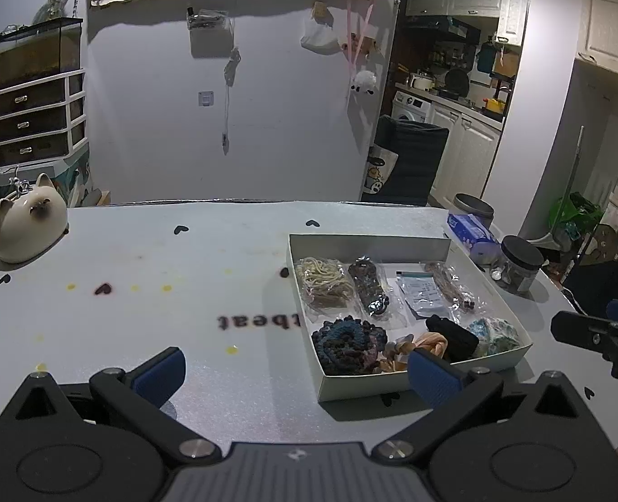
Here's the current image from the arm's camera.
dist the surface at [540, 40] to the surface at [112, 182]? About 2.390 m apart.
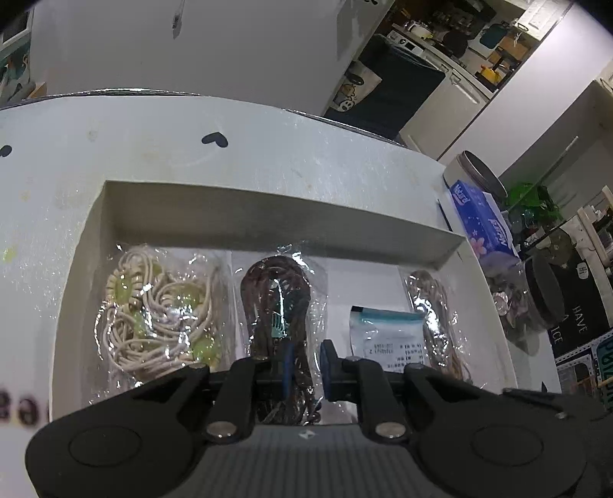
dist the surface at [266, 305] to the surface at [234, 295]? About 0.026 m apart.
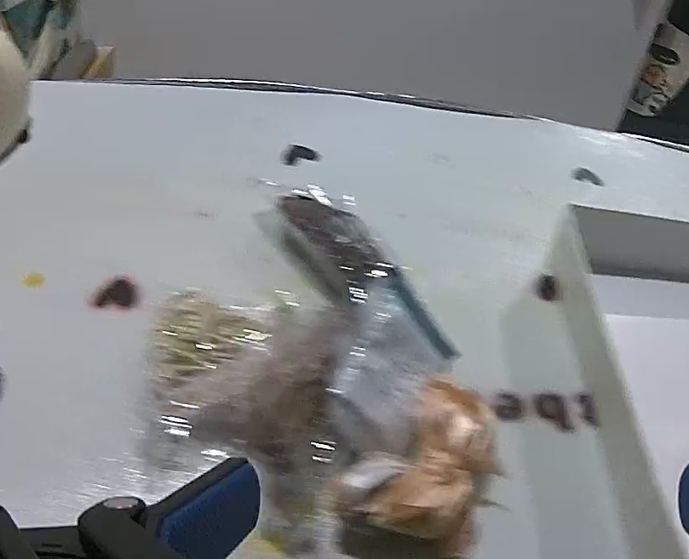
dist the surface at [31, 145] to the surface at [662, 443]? About 0.533 m apart.
